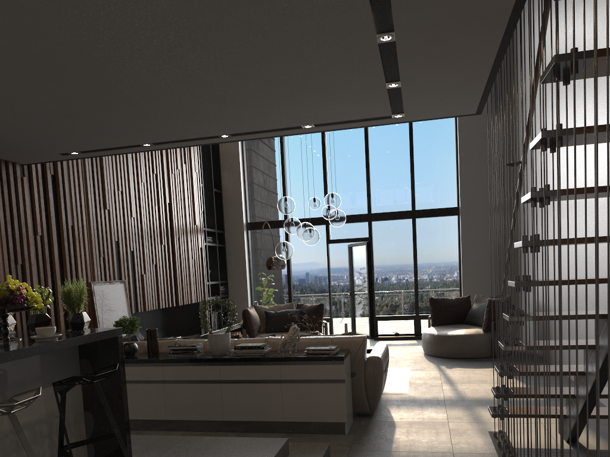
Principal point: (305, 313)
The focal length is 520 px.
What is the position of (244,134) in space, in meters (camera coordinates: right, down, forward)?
(-0.52, -1.54, 4.50)

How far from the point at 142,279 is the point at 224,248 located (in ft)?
12.2

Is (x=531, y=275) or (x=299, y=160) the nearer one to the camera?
(x=531, y=275)

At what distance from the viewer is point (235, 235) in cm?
1079

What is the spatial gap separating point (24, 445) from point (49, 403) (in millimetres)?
678

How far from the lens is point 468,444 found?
4.18m

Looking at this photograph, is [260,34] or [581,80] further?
[581,80]

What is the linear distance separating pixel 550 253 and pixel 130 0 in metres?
6.31

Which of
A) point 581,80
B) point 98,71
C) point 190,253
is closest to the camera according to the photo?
point 98,71

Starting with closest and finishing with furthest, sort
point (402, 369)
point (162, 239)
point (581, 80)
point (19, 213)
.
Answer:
point (19, 213) < point (581, 80) < point (402, 369) < point (162, 239)

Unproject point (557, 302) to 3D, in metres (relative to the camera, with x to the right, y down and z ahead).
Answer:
(3.26, -0.14, 6.72)

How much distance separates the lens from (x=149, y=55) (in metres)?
2.79

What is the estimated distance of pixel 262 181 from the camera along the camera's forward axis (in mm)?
10841

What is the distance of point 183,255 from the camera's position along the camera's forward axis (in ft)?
28.0

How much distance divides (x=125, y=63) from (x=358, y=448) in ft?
10.3

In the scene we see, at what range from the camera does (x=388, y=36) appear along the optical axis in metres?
2.75

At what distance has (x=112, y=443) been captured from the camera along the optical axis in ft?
11.1

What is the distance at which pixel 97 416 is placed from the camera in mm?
3403

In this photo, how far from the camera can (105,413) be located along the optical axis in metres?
3.07

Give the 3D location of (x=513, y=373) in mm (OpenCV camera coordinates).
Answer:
(1451, 418, 3624)

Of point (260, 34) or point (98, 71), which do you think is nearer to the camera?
point (260, 34)

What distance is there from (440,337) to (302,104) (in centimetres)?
513

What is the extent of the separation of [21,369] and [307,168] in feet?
28.0
